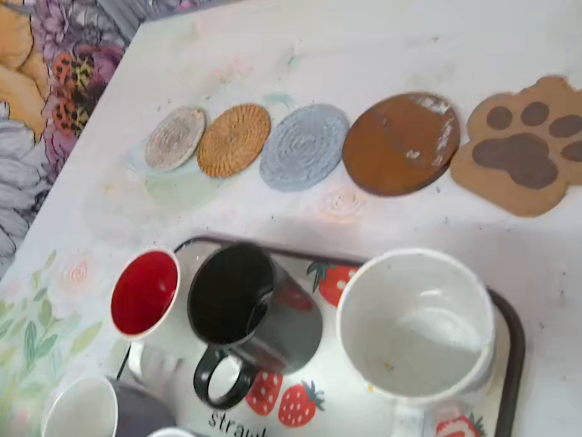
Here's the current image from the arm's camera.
- the spot at (x=416, y=180) depth from viewpoint (inches): 16
- closer to viewer the spot at (x=146, y=417) vs the spot at (x=41, y=287): spot at (x=146, y=417)
- depth to the spot at (x=402, y=415) (inches): 10
- spatial distance the spot at (x=369, y=100) to the spot at (x=146, y=417) (inches): 15
- shallower of the spot at (x=369, y=100) and the spot at (x=450, y=253): spot at (x=450, y=253)
- estimated 3D distance, the spot at (x=416, y=180) to the spot at (x=402, y=415) (inches): 9
- depth to the spot at (x=250, y=206) (inches): 19
